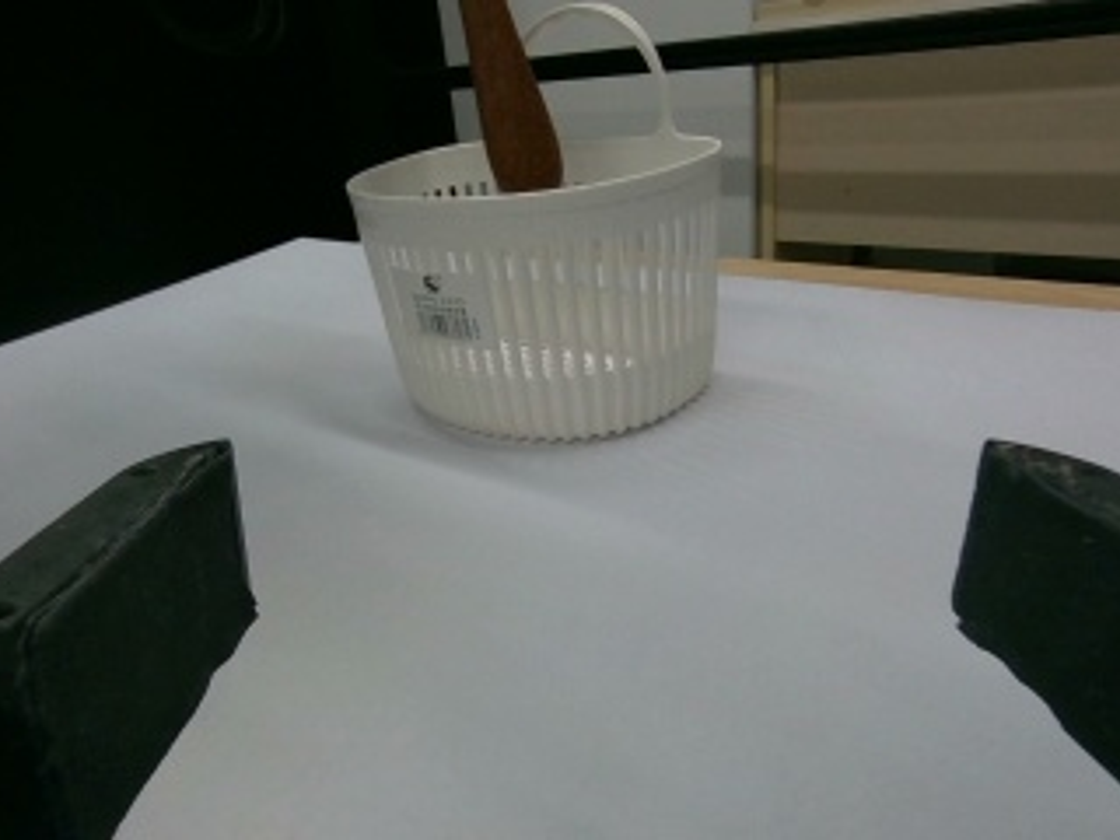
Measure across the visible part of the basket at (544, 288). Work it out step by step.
True size ≈ 14.0 cm
Opposite edges: (376, 280), (716, 184)
Apparent size = √((716 - 376)² + (280 - 184)²) = 353 px
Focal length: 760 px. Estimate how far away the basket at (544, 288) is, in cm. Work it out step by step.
Distance = focal length × true size / apparent size = 760 × 14.0 / 353 = 30.1 cm
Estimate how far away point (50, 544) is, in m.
0.068
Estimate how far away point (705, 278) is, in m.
0.304
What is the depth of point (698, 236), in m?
0.290
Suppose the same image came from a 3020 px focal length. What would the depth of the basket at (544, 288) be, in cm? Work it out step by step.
Distance = focal length × true size / apparent size = 3020 × 14.0 / 353 = 119.8 cm
